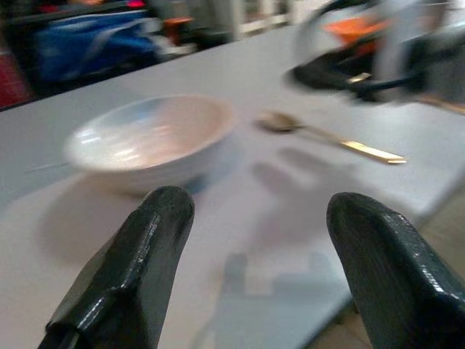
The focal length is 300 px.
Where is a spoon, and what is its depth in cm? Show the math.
Pixel: (277, 121)
Edges: (261, 117), (405, 158)
Size in pixels = √((405 − 261)² + (158 − 117)²) = 150 px
Physical size ≈ 18.7 cm
Depth = focal length × physical size ÷ size in pixels = 300 × 18.7 ÷ 150 = 37.4 cm
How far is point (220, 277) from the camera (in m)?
0.216
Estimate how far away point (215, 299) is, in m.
0.202
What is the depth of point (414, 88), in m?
0.206
